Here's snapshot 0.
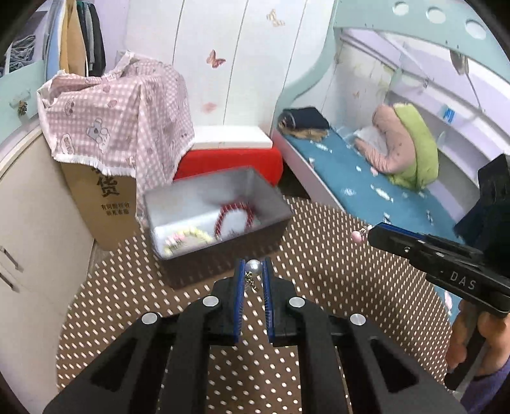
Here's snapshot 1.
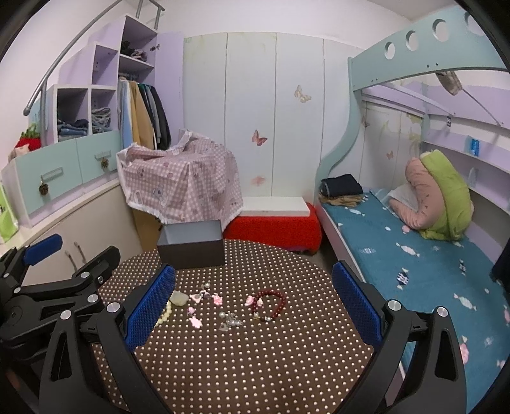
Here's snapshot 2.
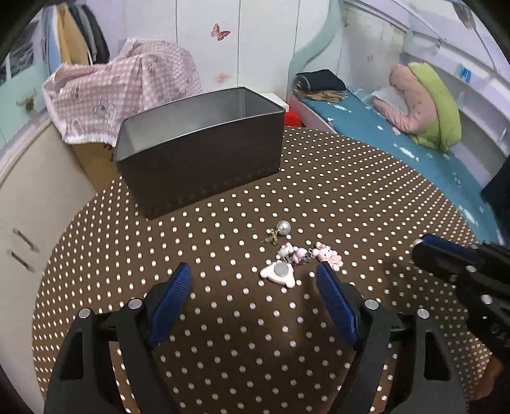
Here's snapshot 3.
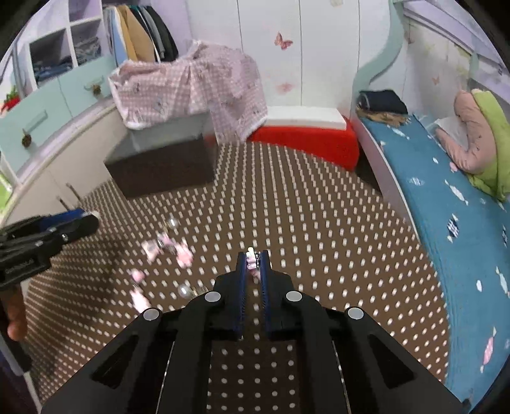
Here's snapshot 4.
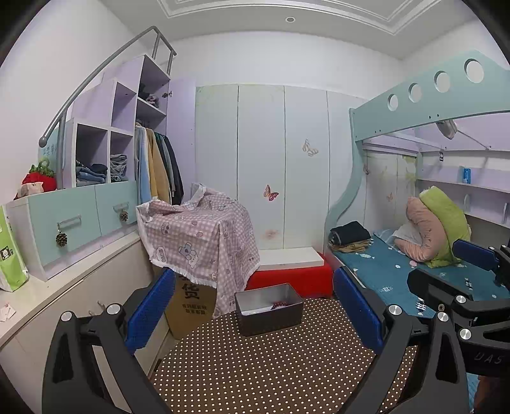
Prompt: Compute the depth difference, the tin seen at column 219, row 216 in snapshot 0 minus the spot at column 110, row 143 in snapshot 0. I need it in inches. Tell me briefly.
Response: Estimated -8.5in.

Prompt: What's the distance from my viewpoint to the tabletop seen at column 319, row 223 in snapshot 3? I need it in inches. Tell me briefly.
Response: About 7.3in from the camera.

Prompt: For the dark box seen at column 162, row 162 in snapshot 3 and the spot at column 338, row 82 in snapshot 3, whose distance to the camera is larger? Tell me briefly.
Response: The spot at column 338, row 82 in snapshot 3, I'd say.

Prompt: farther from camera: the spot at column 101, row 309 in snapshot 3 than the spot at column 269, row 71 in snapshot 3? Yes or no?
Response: No

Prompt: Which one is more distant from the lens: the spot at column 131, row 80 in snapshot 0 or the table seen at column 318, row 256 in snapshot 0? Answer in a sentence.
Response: That would be the spot at column 131, row 80 in snapshot 0.

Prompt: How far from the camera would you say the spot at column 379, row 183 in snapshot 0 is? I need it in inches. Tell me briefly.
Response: Somewhere near 42.8in.

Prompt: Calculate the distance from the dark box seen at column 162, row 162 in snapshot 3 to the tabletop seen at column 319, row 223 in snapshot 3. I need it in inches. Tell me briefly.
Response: roughly 7.4in

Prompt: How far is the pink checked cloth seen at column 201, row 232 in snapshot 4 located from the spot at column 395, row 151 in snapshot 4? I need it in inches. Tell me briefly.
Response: Around 76.6in, point to point.

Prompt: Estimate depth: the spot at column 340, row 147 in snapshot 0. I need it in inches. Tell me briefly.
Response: Estimated at 53.6in.

